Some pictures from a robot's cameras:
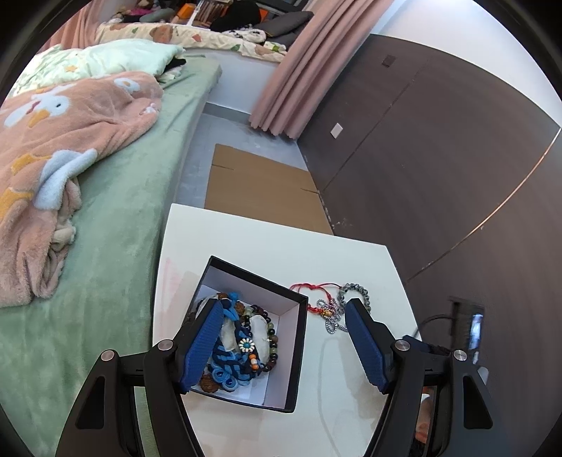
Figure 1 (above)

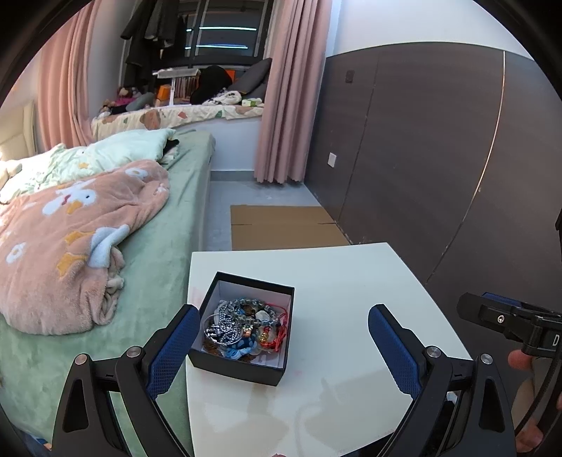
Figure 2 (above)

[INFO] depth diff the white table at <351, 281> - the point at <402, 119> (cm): -37
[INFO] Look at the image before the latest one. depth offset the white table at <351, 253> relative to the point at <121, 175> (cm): 14
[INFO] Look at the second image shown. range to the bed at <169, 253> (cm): 37
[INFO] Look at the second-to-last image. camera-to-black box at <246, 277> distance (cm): 20
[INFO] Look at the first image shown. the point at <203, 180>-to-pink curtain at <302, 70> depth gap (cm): 15
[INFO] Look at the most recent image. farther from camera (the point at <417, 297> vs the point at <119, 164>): point at <119, 164>
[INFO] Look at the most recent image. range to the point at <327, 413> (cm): 19
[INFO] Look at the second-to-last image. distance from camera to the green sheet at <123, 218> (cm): 22
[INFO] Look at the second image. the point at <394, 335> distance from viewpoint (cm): 8
